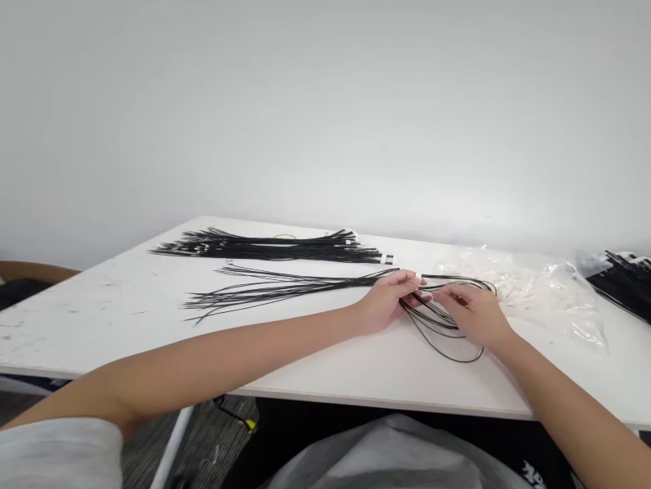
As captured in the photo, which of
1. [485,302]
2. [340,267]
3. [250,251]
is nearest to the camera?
[485,302]

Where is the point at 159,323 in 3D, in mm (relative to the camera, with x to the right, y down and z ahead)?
(-195, 126, 399)

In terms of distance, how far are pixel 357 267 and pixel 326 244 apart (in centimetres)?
10.8

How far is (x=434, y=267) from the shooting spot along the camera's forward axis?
0.457 meters

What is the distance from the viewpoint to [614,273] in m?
0.403

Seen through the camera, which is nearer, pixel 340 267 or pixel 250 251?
pixel 340 267

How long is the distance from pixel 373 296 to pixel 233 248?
12.54 inches

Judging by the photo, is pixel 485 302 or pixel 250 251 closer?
pixel 485 302

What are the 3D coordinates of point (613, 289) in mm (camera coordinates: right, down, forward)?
(540, 121, 377)

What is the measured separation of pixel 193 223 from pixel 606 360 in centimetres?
81.3

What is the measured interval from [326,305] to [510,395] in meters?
0.257

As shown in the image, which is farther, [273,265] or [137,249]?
[137,249]

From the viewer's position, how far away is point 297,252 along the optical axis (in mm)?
533

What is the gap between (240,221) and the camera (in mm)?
655

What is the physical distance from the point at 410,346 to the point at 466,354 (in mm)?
72

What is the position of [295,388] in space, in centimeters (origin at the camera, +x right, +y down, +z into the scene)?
(-2.6, 19.7, 30.6)

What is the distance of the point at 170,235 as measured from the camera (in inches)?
23.75

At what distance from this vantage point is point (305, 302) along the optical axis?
386 mm

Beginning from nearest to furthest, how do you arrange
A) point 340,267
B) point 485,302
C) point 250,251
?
point 485,302, point 340,267, point 250,251

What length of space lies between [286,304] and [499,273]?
382 mm

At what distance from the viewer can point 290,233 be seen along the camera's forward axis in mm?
601

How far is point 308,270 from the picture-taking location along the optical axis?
479 mm

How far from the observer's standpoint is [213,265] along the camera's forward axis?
51.0 centimetres
